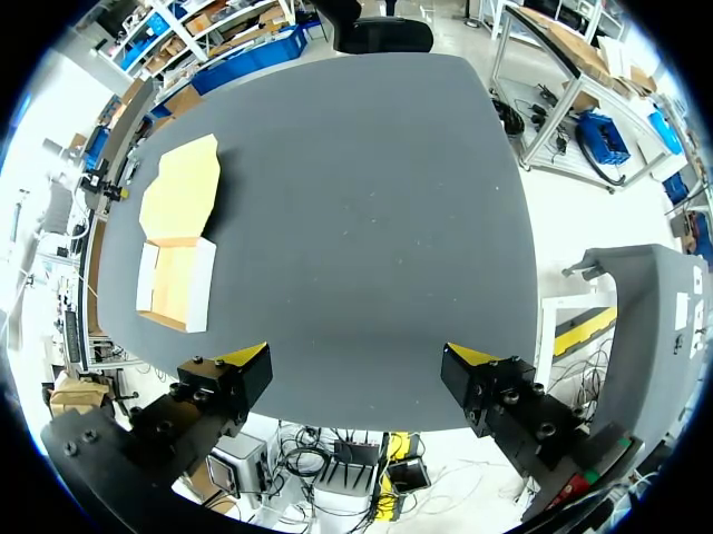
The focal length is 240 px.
Say how far the spot at (216, 111) is from the spot at (293, 234).
[A] 44.7cm [B] 86.2cm [C] 23.2cm [D] 166.3cm
A
What distance separates the spot at (386, 270) from the camera?
[A] 27.6cm [B] 40.0cm
A
Estimate the true distance between the spot at (475, 215) and the spot at (386, 270).
[A] 28.1cm [B] 3.2cm [C] 6.6cm [D] 13.6cm
D
Find the depth of the spot at (232, 290).
[A] 30.8cm [B] 43.3cm [C] 60.7cm [D] 85.2cm
A
What distance separates the spot at (408, 261) from the camera?
[A] 27.3cm [B] 14.0cm [C] 53.2cm [D] 103.8cm
A
